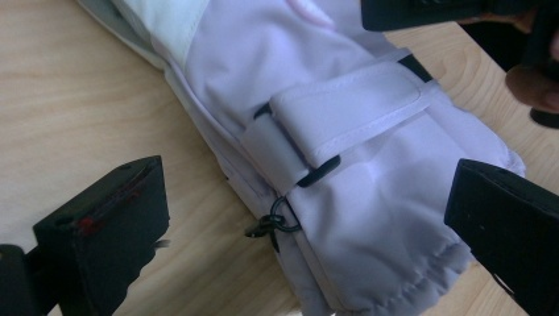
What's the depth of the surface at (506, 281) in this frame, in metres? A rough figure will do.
Around 0.07 m.

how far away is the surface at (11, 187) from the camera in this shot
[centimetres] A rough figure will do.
Around 12 cm.

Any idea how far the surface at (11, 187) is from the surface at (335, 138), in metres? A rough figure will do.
Around 0.13 m.

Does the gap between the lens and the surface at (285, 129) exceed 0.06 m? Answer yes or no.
Yes.

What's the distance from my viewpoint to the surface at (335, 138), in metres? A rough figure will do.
Around 0.09 m.

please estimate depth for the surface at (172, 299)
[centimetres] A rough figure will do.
Around 12 cm.

